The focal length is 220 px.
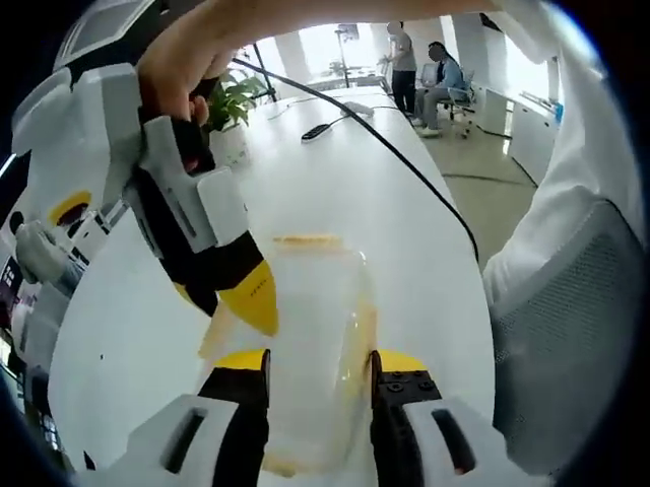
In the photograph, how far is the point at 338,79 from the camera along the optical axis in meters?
2.618

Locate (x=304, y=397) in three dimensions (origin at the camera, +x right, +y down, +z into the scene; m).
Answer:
(-0.017, 0.131, 0.161)

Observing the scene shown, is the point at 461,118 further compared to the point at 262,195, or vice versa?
the point at 461,118

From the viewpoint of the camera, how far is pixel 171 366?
0.194 m

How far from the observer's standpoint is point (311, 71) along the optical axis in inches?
109.02

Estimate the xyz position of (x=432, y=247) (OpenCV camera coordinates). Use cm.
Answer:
(13.4, -0.6, 24.0)

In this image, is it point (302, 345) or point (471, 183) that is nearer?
point (302, 345)

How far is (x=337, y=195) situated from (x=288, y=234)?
4.23 inches

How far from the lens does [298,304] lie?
22.7 centimetres

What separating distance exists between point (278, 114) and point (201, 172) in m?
1.202

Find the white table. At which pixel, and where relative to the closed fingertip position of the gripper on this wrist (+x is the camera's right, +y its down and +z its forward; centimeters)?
(406, 213), offset (12.2, -10.4, 16.2)

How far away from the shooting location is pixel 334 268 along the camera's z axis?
0.250 m

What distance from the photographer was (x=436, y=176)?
0.336m

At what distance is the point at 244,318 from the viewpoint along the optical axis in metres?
0.106

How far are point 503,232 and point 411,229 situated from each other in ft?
4.964

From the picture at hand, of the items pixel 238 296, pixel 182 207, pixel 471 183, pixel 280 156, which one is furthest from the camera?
pixel 471 183

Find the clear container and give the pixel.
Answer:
(315,344)

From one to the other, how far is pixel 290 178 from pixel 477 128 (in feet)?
12.256

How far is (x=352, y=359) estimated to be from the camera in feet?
0.582
